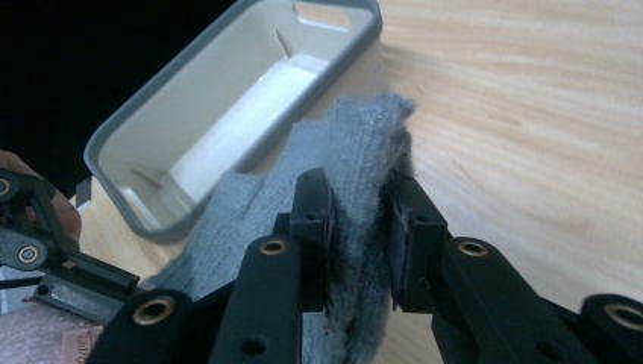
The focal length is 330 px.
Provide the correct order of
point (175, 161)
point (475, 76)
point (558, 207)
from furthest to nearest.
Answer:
point (175, 161) → point (475, 76) → point (558, 207)

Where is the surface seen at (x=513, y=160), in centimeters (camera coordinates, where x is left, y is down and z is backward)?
(-14.8, -1.7, -25.3)

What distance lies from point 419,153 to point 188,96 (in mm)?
258

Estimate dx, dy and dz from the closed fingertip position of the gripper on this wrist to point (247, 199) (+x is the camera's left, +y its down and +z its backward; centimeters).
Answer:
(3.7, 0.0, -1.4)

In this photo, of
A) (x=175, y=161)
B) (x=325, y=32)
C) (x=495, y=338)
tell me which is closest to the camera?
(x=495, y=338)

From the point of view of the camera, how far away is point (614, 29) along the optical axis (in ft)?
0.932

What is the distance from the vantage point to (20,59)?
2.514ft

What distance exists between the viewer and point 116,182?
0.299 meters

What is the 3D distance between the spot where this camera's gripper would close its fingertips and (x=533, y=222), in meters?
0.178

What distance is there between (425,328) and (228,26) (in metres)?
0.356

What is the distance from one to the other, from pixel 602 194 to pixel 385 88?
0.191 meters

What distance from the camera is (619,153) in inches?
9.00

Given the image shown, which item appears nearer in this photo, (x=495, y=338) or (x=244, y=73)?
(x=495, y=338)

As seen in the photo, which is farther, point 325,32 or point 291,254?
point 325,32

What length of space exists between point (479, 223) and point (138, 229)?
243 mm

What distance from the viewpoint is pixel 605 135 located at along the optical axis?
0.783 ft

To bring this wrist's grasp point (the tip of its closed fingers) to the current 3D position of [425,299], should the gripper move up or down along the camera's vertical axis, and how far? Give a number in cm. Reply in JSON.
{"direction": "down", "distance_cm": 2.2}

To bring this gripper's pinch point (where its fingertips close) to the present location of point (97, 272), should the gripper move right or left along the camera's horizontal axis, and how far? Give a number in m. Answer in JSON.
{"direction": "left", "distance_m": 0.084}

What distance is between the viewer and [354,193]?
0.296 ft

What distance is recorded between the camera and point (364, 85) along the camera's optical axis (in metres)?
0.289

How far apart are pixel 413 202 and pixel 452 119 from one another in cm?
23.9

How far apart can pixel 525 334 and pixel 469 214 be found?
8.31 inches

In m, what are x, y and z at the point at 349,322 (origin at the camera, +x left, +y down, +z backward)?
(-0.008, 0.037, -0.087)

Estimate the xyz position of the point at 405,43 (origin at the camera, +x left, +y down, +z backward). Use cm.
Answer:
(-9.5, -15.5, -36.9)

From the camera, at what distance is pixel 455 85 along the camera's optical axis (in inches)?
12.27

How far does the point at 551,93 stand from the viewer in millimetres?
272

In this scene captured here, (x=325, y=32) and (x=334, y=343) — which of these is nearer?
(x=334, y=343)
